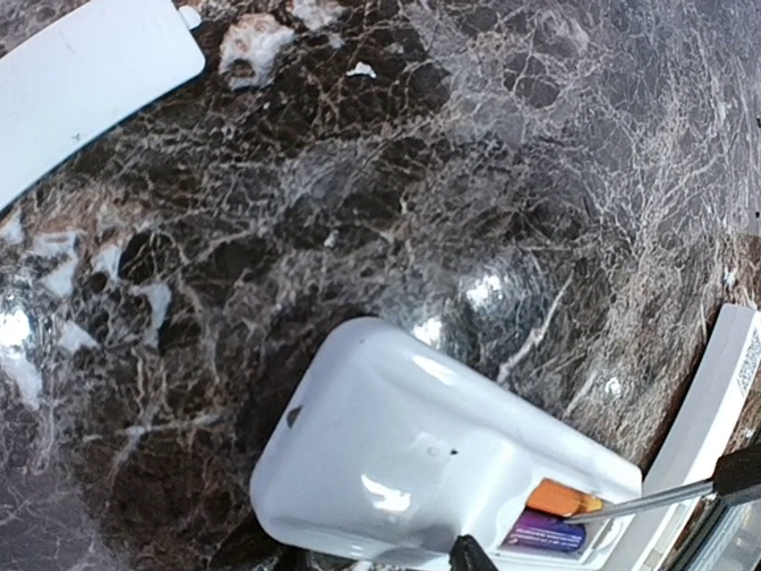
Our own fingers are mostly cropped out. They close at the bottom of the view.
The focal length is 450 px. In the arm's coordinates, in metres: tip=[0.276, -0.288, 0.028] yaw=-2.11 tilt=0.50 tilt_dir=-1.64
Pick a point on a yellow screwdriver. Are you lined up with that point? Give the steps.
Yellow screwdriver: at (736, 475)
Where the gripper would land: (383, 558)
Gap right in the image: about 0.077 m
Gap up in the image: about 0.015 m
Image right, in the arm's axes = (cos(yaw), sin(yaw)) = (cos(-2.11), sin(-2.11)) = (-0.513, -0.858)
Image up, in the arm's axes = (-sin(yaw), cos(yaw)) = (0.858, -0.513)
Move = gap right * image right + gap up * image up = 0.077 * (-0.513, -0.858) + 0.015 * (0.858, -0.513) = (-0.027, -0.074) m
New position = tip + move = (0.276, -0.288) + (-0.027, -0.074) = (0.249, -0.362) m
Length of the move = sqrt((-0.027)^2 + (-0.074)^2) = 0.079 m
Lined up (within 0.02 m)? 0.079 >= 0.02, so no
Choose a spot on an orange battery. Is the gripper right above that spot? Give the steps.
Orange battery: at (551, 497)
Where the gripper would land: (383, 558)
Gap right in the image: about 0.043 m
Gap up in the image: about 0.006 m
Image right, in the arm's axes = (cos(yaw), sin(yaw)) = (cos(-2.11), sin(-2.11)) = (-0.513, -0.858)
Image up, in the arm's axes = (-sin(yaw), cos(yaw)) = (0.858, -0.513)
Move = gap right * image right + gap up * image up = 0.043 * (-0.513, -0.858) + 0.006 * (0.858, -0.513) = (-0.017, -0.040) m
New position = tip + move = (0.276, -0.288) + (-0.017, -0.040) = (0.259, -0.328) m
Length of the move = sqrt((-0.017)^2 + (-0.040)^2) = 0.043 m
Lined up (within 0.02 m)? 0.043 >= 0.02, so no
